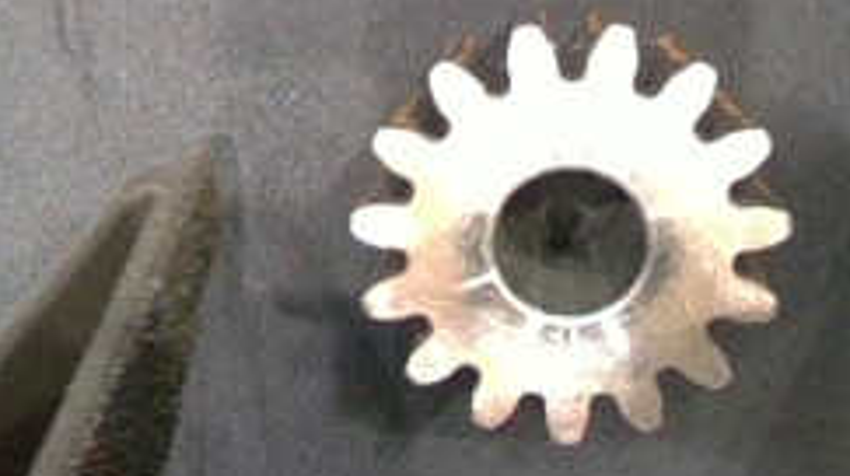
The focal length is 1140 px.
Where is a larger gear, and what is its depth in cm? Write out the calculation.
Location: (596, 138)
Endpoints: (537, 26), (598, 392)
Size in pixels = √((598 - 537)² + (392 - 26)²) = 371 px
Physical size ≈ 3.5 cm
Distance from the camera = focal length · physical size / size in pixels = 1140 · 3.5 / 371 = 10.8 cm
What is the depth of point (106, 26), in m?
0.127
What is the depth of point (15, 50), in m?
0.128
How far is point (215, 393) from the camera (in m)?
0.139
